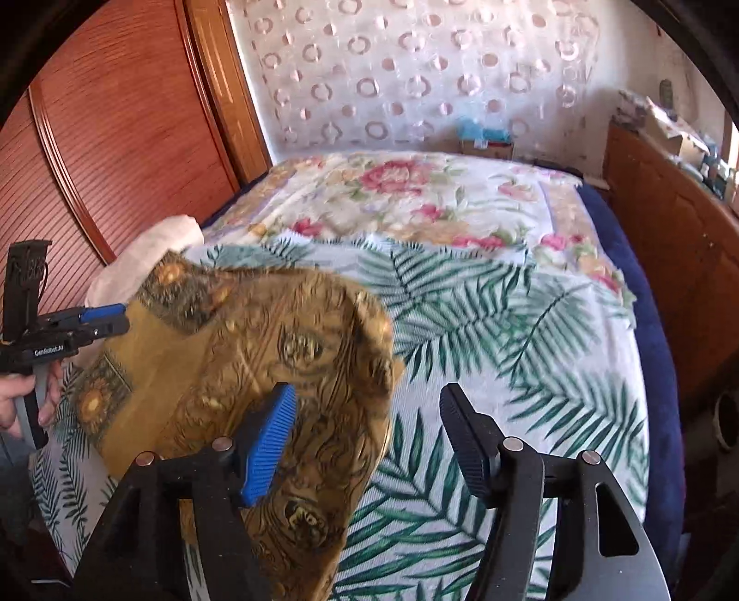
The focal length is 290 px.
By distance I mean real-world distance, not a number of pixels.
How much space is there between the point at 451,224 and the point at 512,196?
0.29 meters

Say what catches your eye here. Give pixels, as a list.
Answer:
- palm-leaf sheet (508,324)

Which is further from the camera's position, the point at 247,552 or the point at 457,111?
the point at 457,111

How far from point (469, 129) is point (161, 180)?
5.089 feet

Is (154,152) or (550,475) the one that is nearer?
(550,475)

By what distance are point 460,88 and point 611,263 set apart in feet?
4.56

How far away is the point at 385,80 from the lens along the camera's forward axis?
1.30 meters

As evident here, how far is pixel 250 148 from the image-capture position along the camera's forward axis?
1689 millimetres

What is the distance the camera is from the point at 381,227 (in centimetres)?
67.9

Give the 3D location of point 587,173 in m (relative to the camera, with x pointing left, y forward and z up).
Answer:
(-1.365, 1.241, 0.922)

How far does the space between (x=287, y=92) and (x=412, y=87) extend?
2.822 feet

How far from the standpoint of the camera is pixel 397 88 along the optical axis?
1.33m

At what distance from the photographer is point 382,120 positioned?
1.52 m

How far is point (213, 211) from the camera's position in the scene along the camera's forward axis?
1.07 metres

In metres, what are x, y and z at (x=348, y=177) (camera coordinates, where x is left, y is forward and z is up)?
(0.058, 0.928, 0.506)

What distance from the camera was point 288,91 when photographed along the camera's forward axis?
149.2 cm

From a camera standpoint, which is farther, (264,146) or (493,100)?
(264,146)

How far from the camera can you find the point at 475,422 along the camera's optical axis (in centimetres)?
8.4
